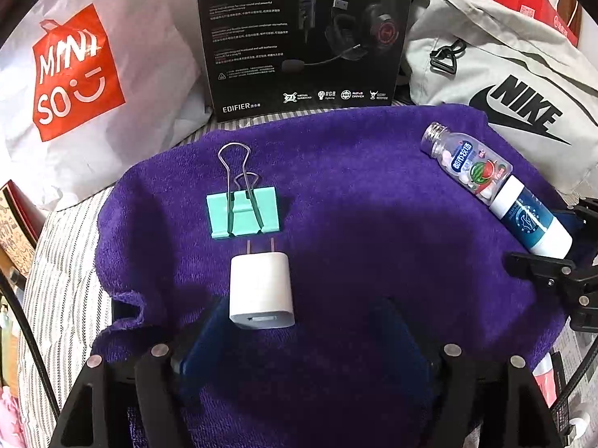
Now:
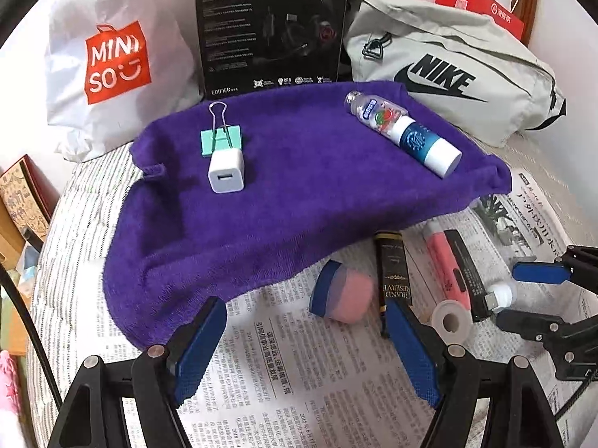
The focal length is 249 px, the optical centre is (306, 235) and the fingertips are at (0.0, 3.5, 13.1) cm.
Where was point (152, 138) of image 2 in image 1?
[127, 207]
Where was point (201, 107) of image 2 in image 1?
[207, 145]
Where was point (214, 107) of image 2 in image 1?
[228, 151]
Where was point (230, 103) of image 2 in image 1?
[255, 138]
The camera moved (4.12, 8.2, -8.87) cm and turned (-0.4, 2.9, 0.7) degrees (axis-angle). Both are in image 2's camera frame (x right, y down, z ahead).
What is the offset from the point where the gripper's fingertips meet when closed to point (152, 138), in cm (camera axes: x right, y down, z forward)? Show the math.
In image 1: (127, 207)
Lens distortion: too large to triangulate
Estimated depth ≈ 20.5 cm
Right of the camera ≈ -15.7 cm
Down from the camera ≈ -9.9 cm
From the fingertips = (right, down, depth) - fingertips = (-15.7, -9.9, 20.5) - (0.0, 3.5, 13.1) = (-15.7, -13.4, 7.4) cm
Between the fingers? no
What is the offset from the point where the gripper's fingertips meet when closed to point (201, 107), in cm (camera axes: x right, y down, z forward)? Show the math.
In image 1: (207, 145)
Lens distortion: too large to triangulate
Estimated depth ≈ 23.9 cm
Right of the camera ≈ -12.0 cm
Down from the camera ≈ -14.5 cm
From the fingertips = (right, down, depth) - fingertips = (-12.0, -14.5, 23.9) - (0.0, 3.5, 13.1) = (-12.0, -18.0, 10.8) cm
Between the fingers? no
